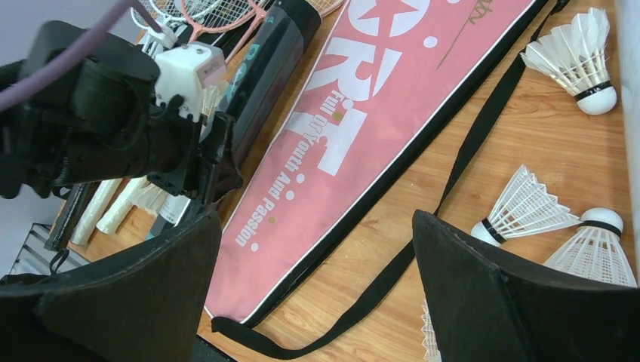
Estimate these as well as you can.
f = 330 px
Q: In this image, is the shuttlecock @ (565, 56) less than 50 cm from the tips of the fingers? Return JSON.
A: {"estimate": true}
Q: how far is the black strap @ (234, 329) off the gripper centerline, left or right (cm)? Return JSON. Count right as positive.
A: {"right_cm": -8.6}
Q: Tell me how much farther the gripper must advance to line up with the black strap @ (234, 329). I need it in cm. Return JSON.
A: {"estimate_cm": 1.9}
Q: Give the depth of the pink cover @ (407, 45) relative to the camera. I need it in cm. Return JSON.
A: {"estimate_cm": 38.6}
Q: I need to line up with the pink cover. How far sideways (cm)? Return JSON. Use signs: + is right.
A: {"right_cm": 11.4}
